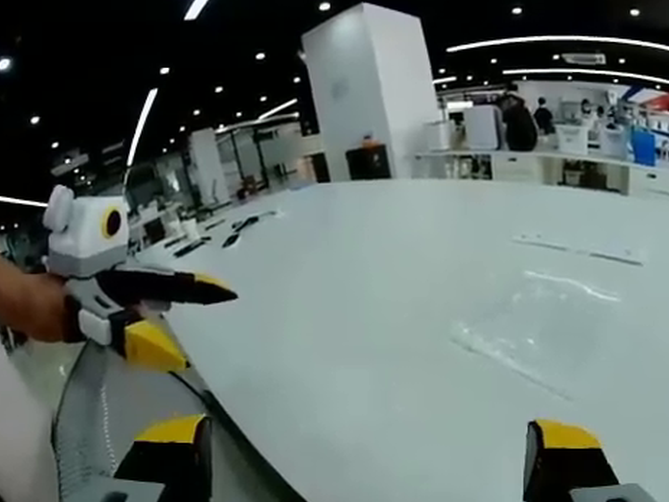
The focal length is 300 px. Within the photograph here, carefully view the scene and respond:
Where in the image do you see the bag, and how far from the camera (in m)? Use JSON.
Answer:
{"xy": [528, 326], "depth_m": 0.310}

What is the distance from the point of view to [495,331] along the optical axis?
32.2cm

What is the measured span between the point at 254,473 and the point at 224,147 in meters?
6.611

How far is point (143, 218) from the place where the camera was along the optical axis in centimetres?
464.2

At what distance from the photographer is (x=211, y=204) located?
19.080 feet

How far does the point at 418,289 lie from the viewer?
1.501 ft

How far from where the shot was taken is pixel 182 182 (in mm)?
5826

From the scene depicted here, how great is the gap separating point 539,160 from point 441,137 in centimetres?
94.5

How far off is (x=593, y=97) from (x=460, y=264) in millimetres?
7023

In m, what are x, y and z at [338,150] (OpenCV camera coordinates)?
(0.025, -1.164, 3.405)

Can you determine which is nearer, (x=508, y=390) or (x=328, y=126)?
(x=508, y=390)

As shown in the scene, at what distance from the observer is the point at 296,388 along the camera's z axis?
31.6 cm

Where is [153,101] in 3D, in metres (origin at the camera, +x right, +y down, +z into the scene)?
(-2.869, -2.367, 3.738)

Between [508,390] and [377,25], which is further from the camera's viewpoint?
[377,25]

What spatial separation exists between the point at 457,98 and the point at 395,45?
11.027 ft

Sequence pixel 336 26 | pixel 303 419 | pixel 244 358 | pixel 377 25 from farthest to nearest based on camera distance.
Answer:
pixel 336 26, pixel 377 25, pixel 244 358, pixel 303 419

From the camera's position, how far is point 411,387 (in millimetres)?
280

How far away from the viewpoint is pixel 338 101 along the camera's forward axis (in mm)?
3144
